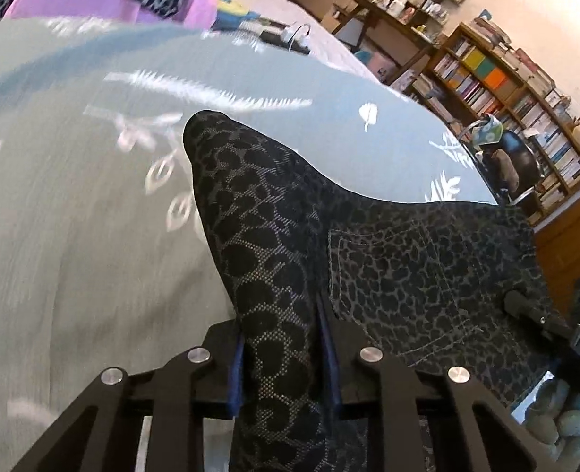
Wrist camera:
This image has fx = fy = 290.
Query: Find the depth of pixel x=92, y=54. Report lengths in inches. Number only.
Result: 10.3
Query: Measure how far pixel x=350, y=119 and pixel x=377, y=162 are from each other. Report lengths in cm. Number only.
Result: 9.7
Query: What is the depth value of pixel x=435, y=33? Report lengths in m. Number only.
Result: 2.079
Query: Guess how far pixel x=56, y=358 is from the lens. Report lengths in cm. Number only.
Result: 13.1
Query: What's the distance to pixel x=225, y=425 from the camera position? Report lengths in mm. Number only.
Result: 163
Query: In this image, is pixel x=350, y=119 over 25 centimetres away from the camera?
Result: yep
